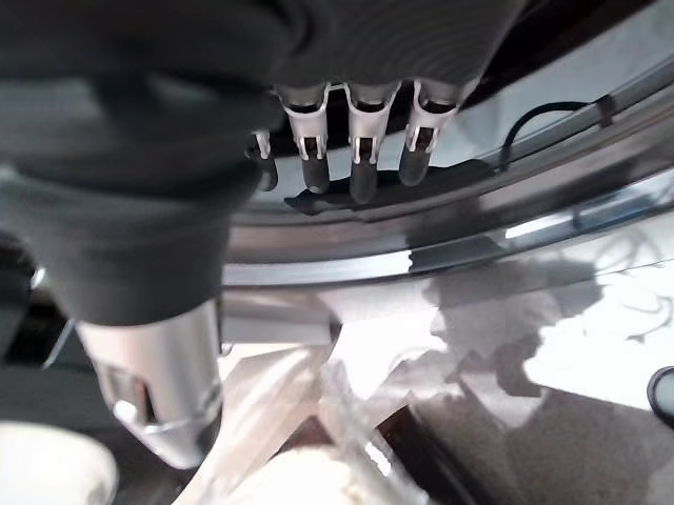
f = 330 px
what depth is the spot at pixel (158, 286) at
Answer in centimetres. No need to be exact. around 6 centimetres
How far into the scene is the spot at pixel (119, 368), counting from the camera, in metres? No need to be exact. around 0.07 metres
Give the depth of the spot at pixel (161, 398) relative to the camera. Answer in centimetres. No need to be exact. around 8 centimetres
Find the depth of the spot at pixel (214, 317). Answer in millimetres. around 78 millimetres
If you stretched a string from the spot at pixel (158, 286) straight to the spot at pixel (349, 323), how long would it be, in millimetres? around 658 millimetres
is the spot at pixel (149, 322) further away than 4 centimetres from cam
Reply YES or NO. YES
